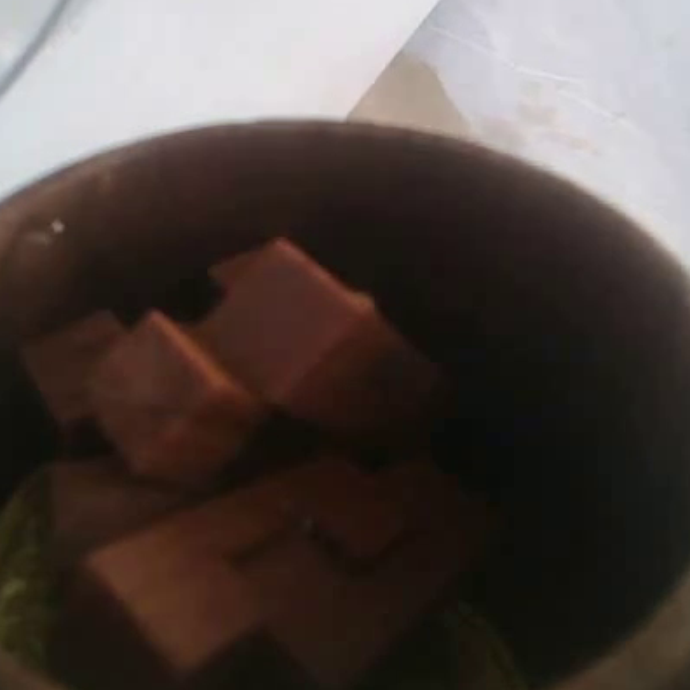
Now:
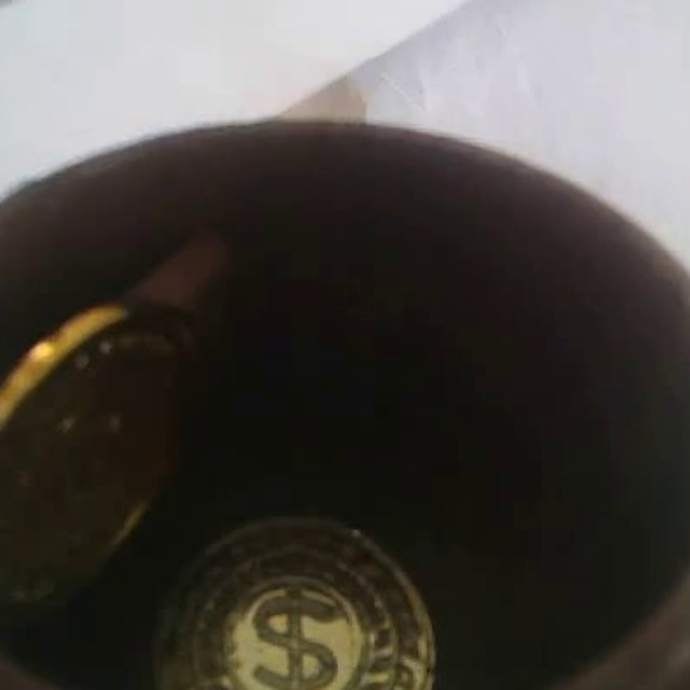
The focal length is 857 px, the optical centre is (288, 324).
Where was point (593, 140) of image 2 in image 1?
[687, 8]
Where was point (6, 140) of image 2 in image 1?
hidden
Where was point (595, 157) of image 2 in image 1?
out of view
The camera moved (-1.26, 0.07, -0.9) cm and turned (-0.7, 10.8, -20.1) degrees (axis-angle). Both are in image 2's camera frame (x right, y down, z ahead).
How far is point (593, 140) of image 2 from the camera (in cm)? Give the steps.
In image 1: (687, 8)
Lens distortion: small
With the camera's turn undone = (687, 8) rotated by (0.7, -10.8, 20.1) degrees = (586, 139)
Shift in x = 586 - 593 = -7 px, too small to triangulate
Depth by eye: about 85.7 cm
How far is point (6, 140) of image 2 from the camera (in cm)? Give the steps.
In image 1: hidden, so can't triangulate
Depth by eye: about 43.8 cm
